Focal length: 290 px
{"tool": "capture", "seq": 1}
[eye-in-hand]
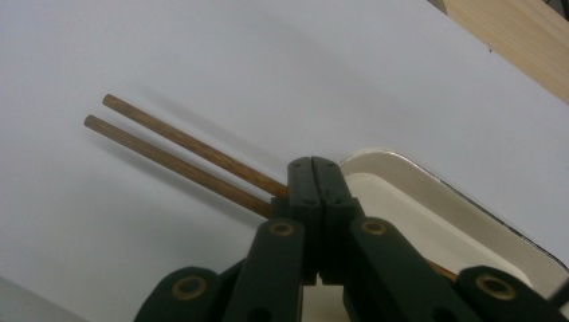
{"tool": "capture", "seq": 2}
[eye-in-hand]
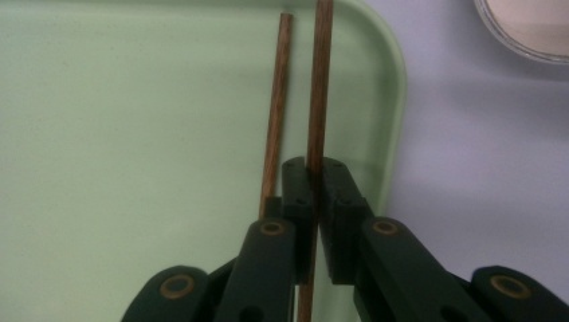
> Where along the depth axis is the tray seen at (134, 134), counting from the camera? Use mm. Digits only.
140
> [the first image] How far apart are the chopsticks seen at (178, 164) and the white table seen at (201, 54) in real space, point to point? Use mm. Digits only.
54
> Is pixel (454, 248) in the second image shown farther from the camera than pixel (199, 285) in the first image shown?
yes
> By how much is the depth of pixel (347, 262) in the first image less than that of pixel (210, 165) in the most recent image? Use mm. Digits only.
65
